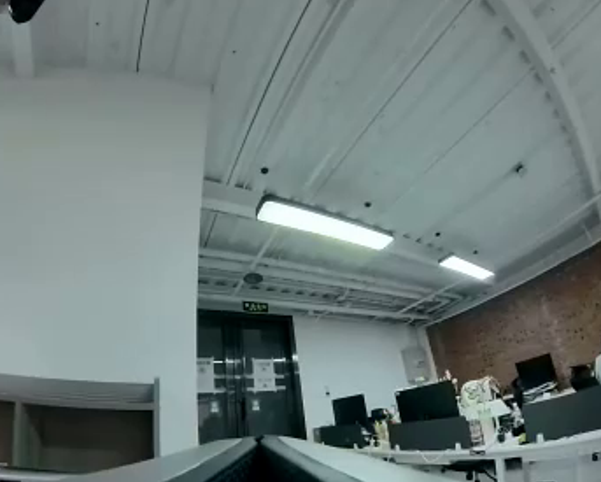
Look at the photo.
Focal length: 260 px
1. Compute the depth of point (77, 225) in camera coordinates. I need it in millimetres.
about 594 millimetres
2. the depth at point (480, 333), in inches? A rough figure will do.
about 157 inches
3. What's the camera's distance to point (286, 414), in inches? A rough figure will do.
about 119 inches
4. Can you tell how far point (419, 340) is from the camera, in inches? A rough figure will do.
about 187 inches
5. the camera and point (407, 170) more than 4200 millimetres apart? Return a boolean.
false
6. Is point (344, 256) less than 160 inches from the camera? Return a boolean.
true
